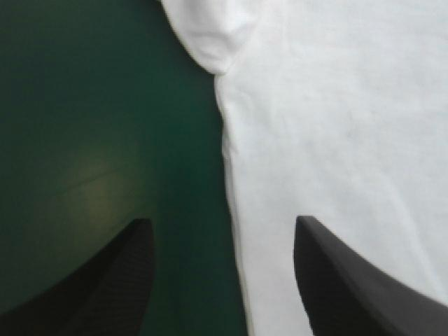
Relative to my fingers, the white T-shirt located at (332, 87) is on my right.
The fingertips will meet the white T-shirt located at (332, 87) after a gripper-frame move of 5.0 cm right, 4.3 cm up and 5.7 cm forward.
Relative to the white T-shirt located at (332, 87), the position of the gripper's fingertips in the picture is lower.
